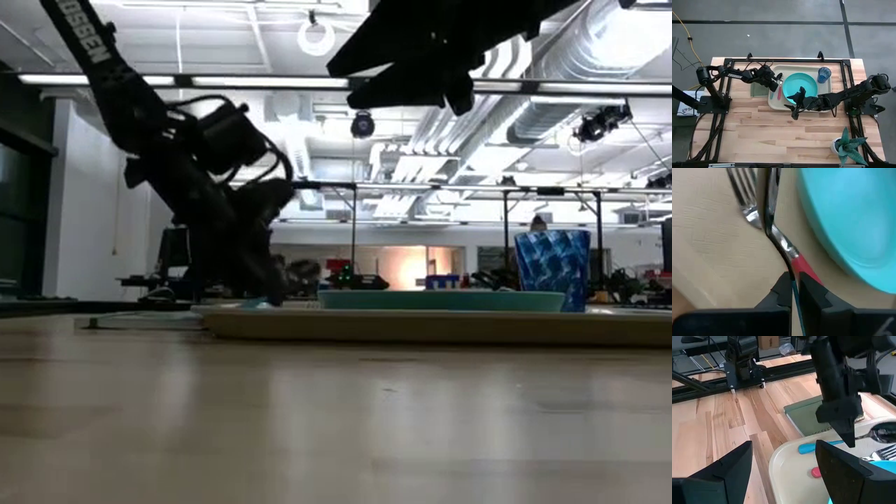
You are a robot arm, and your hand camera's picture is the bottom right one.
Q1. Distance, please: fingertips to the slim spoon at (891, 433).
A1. approx 32.2 centimetres

